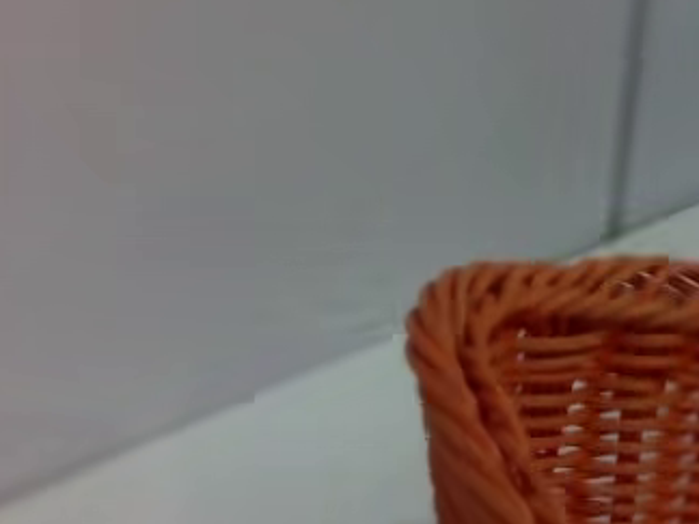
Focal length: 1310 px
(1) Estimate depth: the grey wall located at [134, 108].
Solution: 47.7 centimeters
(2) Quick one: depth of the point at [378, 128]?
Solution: 54.3 centimeters
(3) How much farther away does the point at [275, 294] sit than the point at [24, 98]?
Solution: 11.3 centimeters
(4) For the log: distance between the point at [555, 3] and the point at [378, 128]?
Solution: 8.7 centimeters
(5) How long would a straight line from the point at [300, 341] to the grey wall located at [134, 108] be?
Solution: 15.2 centimeters
